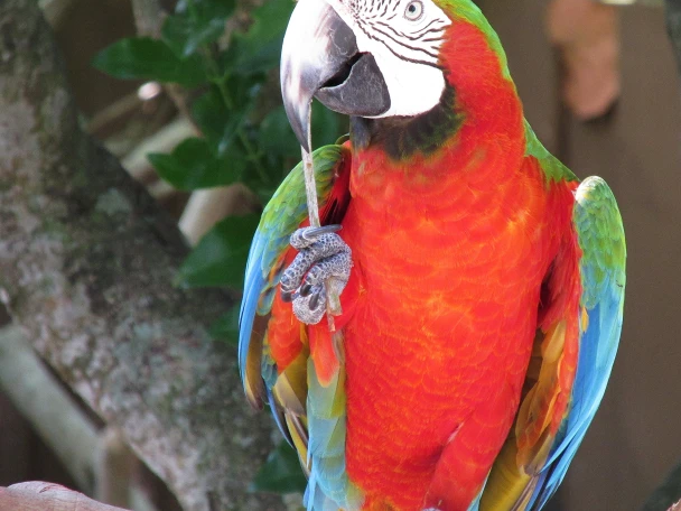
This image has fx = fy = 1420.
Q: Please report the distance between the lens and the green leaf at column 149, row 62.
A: 988 mm
